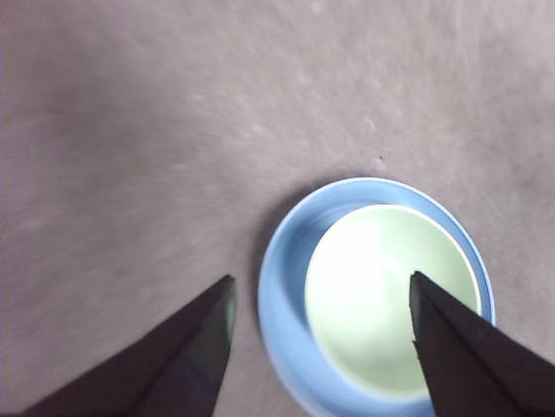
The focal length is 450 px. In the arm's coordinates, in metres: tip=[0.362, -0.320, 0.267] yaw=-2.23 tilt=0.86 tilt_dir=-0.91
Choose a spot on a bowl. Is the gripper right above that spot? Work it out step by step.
Bowl: at (322, 382)
Going straight down, the gripper lands at: (238, 362)
Offset right in the picture ≈ 0.062 m
Offset up in the picture ≈ -0.013 m
Picture right, in the arm's axes = (cos(yaw), sin(yaw)) = (cos(-2.23), sin(-2.23)) = (-0.612, -0.790)
Picture up, in the arm's axes = (-sin(yaw), cos(yaw)) = (0.790, -0.612)
Move = offset right × picture right + offset up × picture up = 0.062 × (-0.612, -0.790) + (-0.013) × (0.790, -0.612) = (-0.048, -0.041) m
Target = tip + move = (0.362, -0.320) + (-0.048, -0.041) = (0.314, -0.361) m
Distance to move = √((-0.048)² + (-0.041)²) = 0.063 m
Lined up (within 0.02 m)? 0.063 ≥ 0.02, so no
